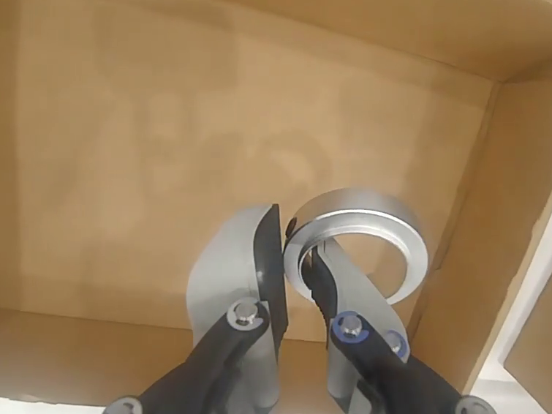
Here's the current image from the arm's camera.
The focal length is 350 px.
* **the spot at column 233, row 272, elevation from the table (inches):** 5
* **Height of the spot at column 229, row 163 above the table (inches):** 0
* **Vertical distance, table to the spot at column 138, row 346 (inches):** 1
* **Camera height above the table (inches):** 9
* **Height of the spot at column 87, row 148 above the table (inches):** 0
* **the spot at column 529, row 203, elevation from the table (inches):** 2
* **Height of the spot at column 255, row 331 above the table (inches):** 5
